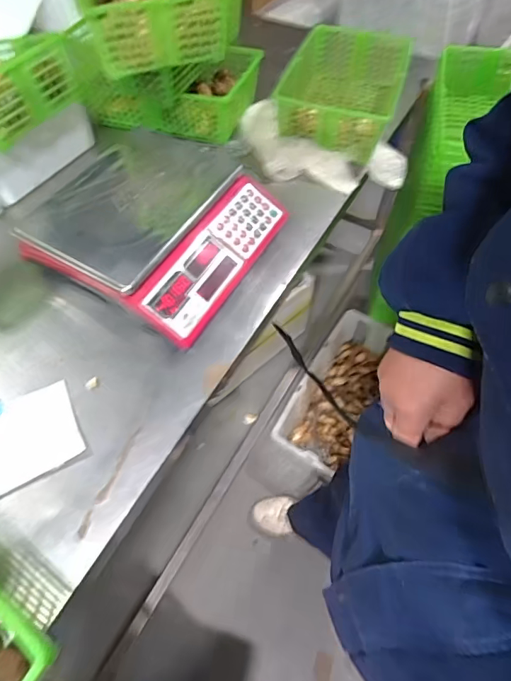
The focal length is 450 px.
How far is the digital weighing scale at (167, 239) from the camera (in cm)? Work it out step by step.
Edges: (19, 217), (191, 347)
True size ≈ 34.3 cm
Apparent size = √((191 - 19)² + (347 - 217)²) = 216 px
Distance from the camera = focal length · true size / apparent size = 450 · 34.3 / 216 = 71.5 cm
